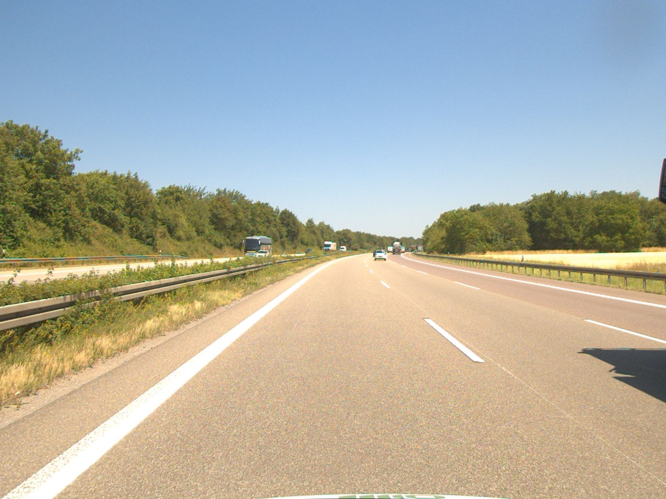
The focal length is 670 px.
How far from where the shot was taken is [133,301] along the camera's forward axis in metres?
14.2

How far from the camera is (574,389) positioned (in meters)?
7.64

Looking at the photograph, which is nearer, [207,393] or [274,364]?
[207,393]

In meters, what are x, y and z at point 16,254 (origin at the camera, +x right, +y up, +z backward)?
(-25.89, -0.40, -55.97)

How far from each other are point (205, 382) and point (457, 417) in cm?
301

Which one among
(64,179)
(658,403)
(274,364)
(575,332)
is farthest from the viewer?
(64,179)

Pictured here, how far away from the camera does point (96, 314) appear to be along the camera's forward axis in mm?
11828

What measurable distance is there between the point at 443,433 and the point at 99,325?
757cm

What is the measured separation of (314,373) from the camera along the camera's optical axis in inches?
326

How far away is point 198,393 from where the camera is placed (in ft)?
23.4

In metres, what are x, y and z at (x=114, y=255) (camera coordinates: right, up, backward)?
(-24.04, -0.63, -74.86)

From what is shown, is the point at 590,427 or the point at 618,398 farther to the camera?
the point at 618,398

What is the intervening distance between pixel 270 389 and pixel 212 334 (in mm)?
4941

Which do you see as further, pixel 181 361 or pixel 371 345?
pixel 371 345

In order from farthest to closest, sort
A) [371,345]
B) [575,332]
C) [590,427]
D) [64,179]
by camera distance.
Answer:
[64,179] → [575,332] → [371,345] → [590,427]

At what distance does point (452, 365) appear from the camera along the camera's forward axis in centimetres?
897

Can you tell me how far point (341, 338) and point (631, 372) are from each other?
189 inches

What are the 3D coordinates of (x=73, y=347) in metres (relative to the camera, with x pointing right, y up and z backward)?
(-3.77, -1.35, -9.92)

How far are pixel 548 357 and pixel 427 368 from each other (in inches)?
84.2

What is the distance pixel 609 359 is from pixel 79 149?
69975mm

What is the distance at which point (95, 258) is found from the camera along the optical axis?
61.7 meters

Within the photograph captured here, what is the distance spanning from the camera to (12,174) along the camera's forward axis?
189ft

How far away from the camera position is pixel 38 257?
59.0 metres
